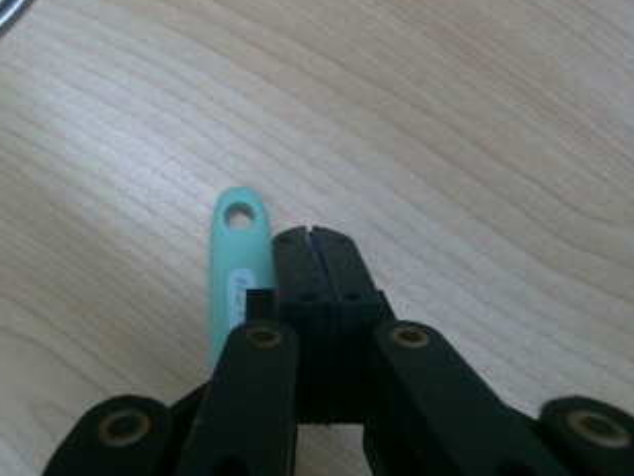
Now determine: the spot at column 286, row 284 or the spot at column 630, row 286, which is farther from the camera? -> the spot at column 630, row 286
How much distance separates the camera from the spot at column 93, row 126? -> about 121 millimeters
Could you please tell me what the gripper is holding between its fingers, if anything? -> The gripper's fingers look closed together, with nothing visible held between them.
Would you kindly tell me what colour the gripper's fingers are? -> Black
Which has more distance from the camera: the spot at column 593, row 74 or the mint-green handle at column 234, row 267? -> the spot at column 593, row 74
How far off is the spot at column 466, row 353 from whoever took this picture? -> about 121 millimeters
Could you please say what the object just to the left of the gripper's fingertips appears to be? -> It appears to be a mint-green handle with a rounded end and a hole in it.
